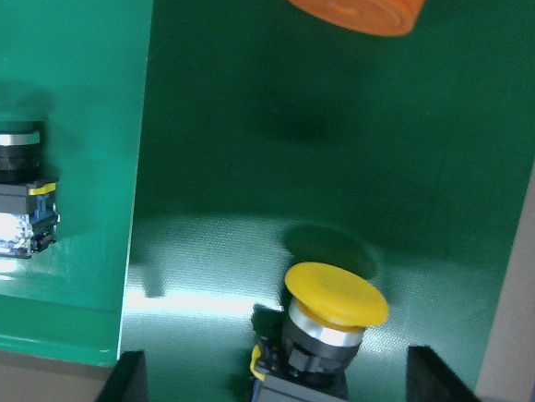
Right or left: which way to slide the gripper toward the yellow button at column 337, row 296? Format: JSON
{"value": "right"}
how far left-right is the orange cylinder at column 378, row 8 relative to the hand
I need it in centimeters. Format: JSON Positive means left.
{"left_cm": -2.8}
